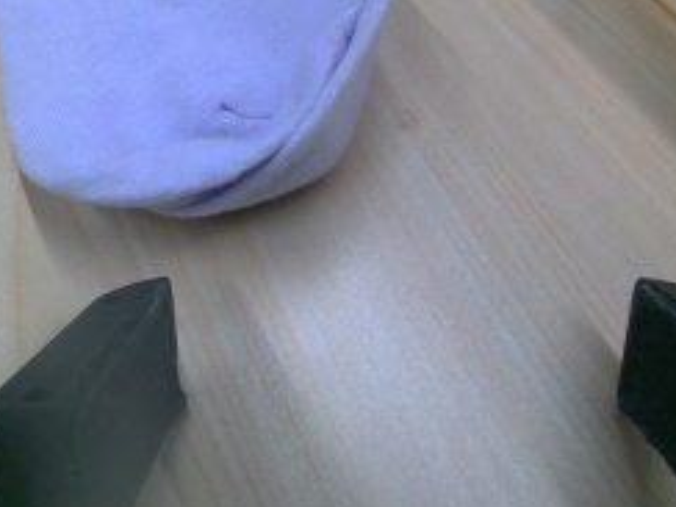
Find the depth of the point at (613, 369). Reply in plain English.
It's roughly 10.3 centimetres from the lens.
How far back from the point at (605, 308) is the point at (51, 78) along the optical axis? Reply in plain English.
Around 2.4 centimetres, I think.
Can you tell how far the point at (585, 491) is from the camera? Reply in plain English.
The depth is 9.3 centimetres.
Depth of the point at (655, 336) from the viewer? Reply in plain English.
About 8.1 centimetres from the camera.
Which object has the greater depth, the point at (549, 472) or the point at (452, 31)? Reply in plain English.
The farther one is the point at (452, 31).
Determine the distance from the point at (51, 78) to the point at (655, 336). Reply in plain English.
About 12.9 centimetres.
